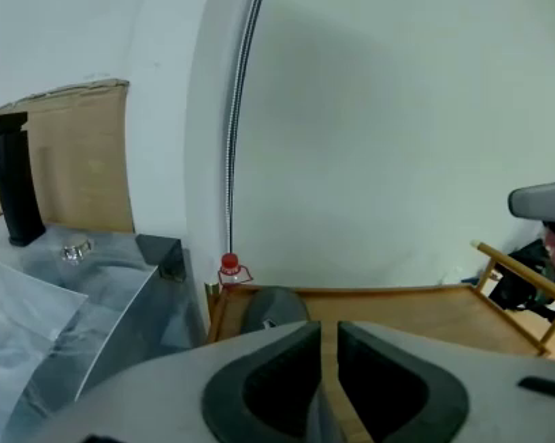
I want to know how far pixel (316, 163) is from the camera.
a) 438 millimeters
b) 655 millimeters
a) 438 millimeters
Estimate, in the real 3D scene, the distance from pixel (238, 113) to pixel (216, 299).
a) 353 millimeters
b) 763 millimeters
a) 353 millimeters
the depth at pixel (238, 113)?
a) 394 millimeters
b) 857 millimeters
a) 394 millimeters
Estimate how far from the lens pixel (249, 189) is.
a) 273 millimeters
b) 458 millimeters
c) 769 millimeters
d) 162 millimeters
b) 458 millimeters
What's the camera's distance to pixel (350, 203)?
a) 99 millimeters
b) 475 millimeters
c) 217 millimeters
b) 475 millimeters
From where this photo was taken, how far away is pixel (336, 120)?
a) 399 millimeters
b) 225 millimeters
a) 399 millimeters
